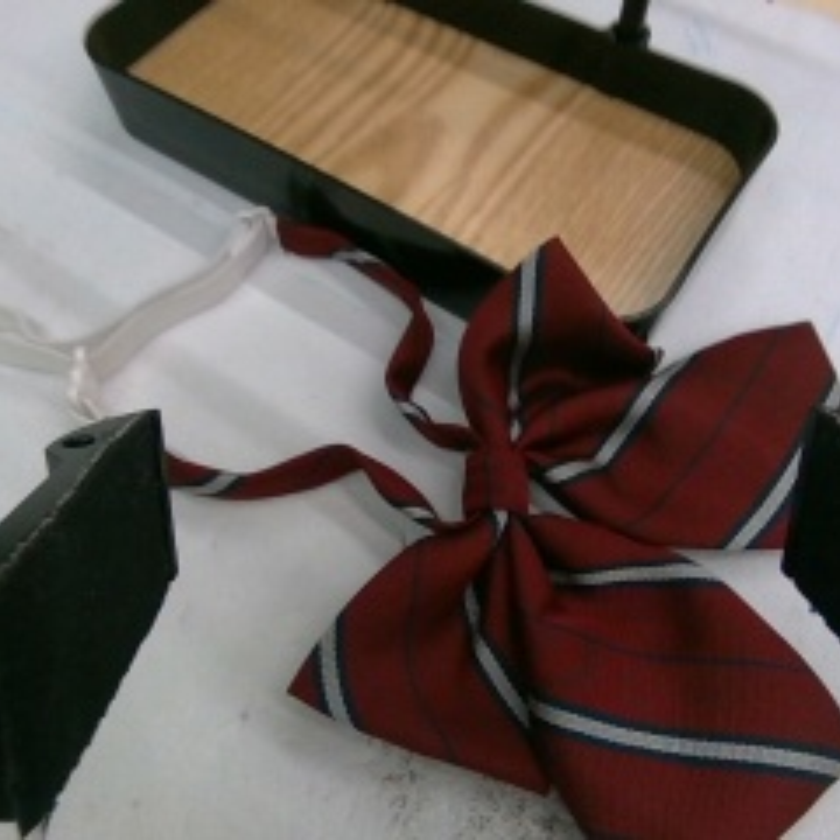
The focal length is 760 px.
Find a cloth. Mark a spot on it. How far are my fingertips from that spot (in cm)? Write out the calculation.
Where the fingertips would meet: at (460, 462), depth: about 11.2 cm
Cloth: at (540, 652), depth: about 16.4 cm
Ahead = object depth - fingertip depth = 16.4 - 11.2 = 5.2 cm
Right of the fingertips: about 2.1 cm
Down from the fingertips: about 4.4 cm
Straight-line distance = sqrt(ahead^2 + right^2 + down^2) = sqrt(5.2^2 + 2.1^2 + 4.4^2) = 7.1 cm
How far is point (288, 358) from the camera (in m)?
0.215
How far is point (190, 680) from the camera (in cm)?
17.5
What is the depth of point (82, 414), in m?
0.206
